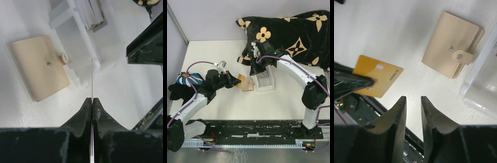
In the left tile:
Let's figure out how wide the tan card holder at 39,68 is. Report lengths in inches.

Roughly 3.3 inches.

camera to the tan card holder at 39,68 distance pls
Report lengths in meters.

Somewhere near 0.253 meters.

